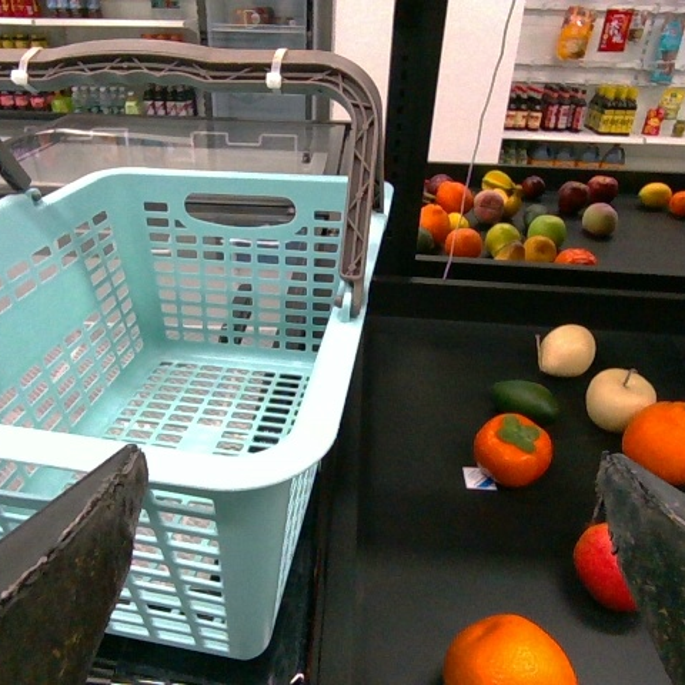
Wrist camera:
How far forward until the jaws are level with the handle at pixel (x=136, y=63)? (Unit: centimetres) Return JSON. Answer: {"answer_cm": 23}
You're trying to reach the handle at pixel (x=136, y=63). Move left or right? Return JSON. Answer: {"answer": "left"}
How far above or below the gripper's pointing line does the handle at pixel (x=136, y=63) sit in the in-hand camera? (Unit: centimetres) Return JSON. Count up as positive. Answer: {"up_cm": 5}
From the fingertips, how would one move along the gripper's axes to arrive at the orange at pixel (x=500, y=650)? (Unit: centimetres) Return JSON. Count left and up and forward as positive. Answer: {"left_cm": -12, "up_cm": -32, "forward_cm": 16}
